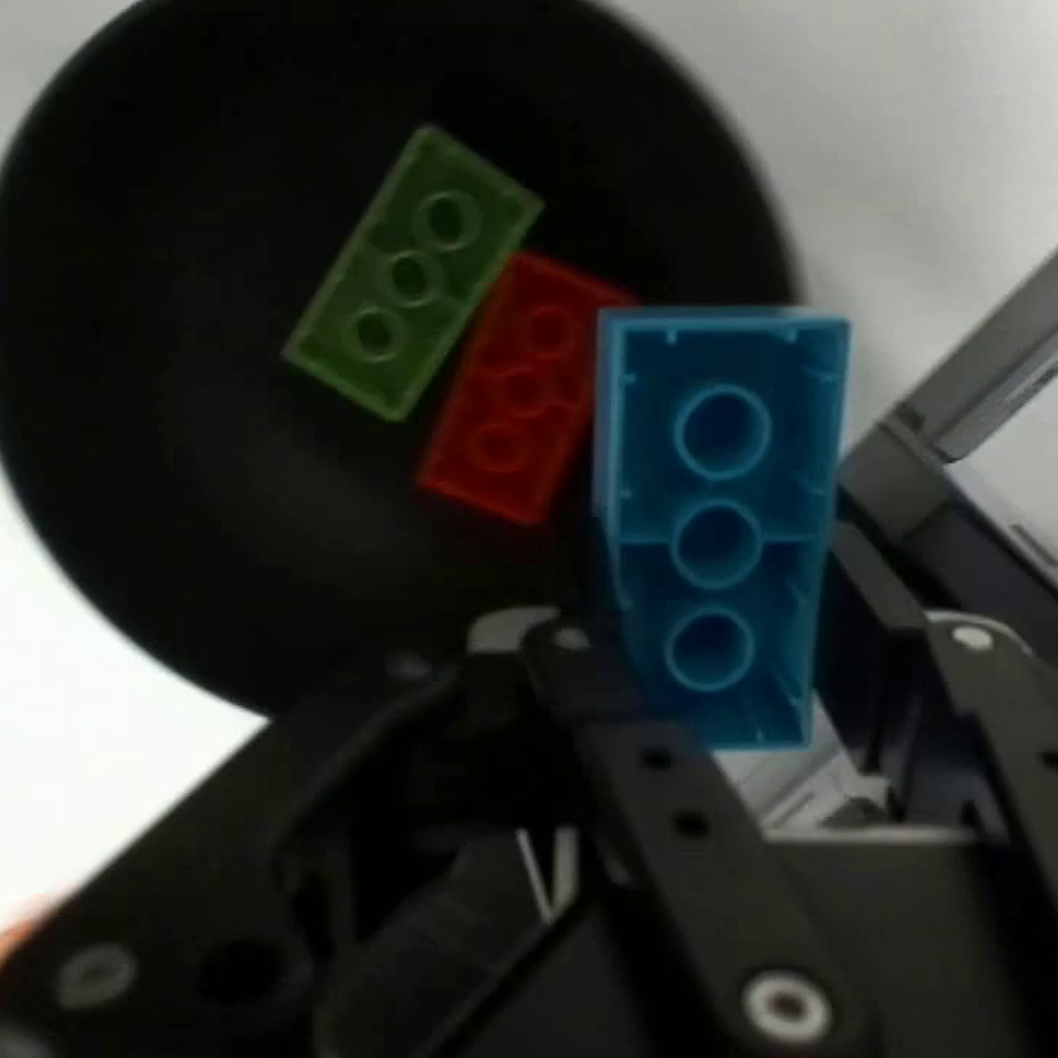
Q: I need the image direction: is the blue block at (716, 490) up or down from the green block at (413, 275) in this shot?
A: Down
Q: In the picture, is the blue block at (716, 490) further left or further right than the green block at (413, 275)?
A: Right
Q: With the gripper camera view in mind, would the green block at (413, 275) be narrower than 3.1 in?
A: Yes
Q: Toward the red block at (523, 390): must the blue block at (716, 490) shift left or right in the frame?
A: Left
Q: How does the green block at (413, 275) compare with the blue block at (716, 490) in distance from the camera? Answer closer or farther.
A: Farther
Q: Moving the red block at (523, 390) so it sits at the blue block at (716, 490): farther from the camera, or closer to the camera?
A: Closer
